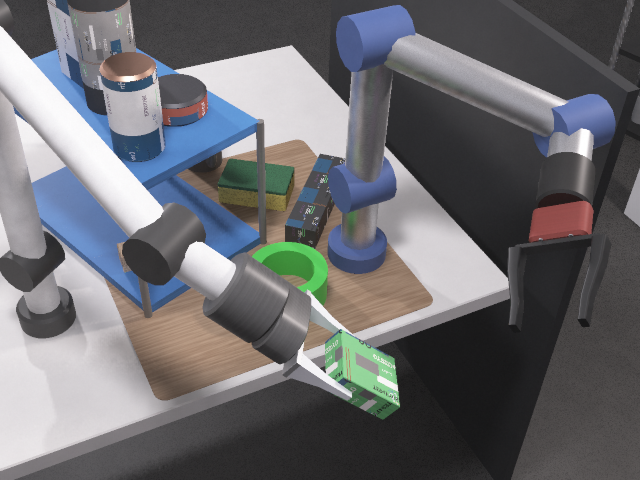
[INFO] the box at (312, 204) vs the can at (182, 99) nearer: The can.
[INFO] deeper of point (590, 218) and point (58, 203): Point (58, 203).
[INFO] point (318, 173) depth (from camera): 1.3 meters.
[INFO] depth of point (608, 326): 2.0 meters.
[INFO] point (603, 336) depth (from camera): 1.9 meters.
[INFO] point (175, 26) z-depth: 3.0 meters.
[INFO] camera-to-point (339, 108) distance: 1.5 meters.
